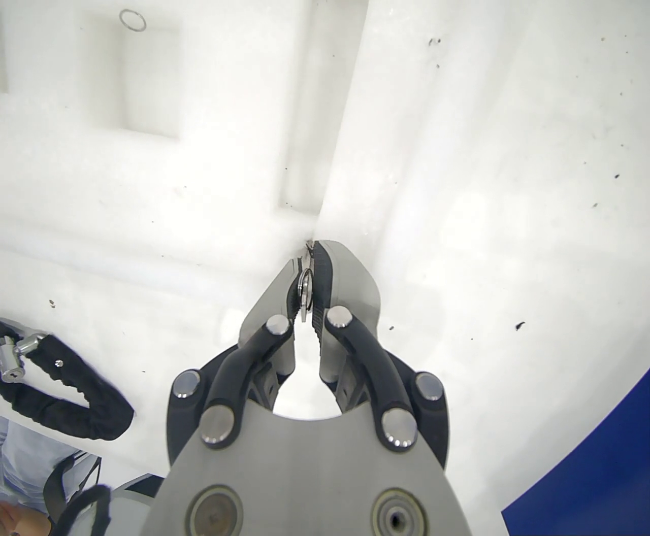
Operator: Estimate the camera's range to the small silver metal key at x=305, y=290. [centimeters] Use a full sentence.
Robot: The z-distance from the camera to the small silver metal key at x=305, y=290 is 11 centimeters.
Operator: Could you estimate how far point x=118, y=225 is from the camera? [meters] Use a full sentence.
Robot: Point x=118, y=225 appears at a camera distance of 0.14 meters.
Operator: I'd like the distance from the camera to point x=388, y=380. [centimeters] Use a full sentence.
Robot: Point x=388, y=380 lies at roughly 7 centimeters from the camera.
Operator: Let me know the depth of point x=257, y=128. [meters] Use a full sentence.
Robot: Point x=257, y=128 has a depth from the camera of 0.11 meters.
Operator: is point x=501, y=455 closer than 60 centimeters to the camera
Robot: Yep
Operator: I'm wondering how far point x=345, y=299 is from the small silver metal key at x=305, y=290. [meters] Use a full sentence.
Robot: Measured in 3D, the distance from the small silver metal key at x=305, y=290 to point x=345, y=299 is 0.02 meters.
